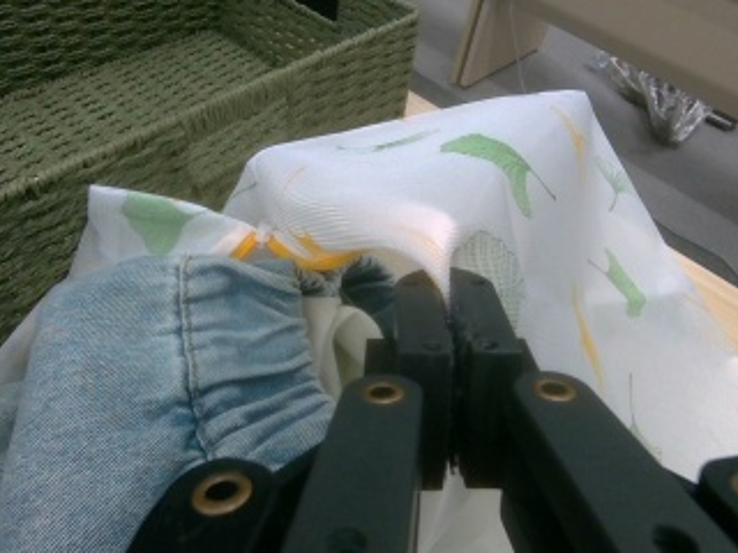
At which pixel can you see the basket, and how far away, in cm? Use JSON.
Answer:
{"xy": [79, 114], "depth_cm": 44.5}

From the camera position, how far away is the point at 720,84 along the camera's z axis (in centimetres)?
129.1

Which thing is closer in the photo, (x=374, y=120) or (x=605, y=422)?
(x=605, y=422)

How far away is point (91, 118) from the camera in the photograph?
443 millimetres

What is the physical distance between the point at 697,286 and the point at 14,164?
0.567m

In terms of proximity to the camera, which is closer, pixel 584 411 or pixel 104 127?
pixel 584 411

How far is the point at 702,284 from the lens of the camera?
41.9cm

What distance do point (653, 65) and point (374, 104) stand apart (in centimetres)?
133.1

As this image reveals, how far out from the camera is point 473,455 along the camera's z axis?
80 mm

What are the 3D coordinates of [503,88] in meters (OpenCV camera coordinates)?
(0.508, -0.705, 1.852)

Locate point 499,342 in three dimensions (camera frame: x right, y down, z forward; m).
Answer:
(0.021, 0.011, 0.080)

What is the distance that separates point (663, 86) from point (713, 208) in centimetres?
52.9

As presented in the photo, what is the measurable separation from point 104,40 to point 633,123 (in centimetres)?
188.8

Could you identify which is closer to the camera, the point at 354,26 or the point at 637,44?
the point at 354,26

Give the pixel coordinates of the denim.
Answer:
[160,369]

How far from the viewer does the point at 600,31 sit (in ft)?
4.667

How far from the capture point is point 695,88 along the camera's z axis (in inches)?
52.69

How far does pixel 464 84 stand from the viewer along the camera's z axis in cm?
180.2

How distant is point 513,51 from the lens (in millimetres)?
1896
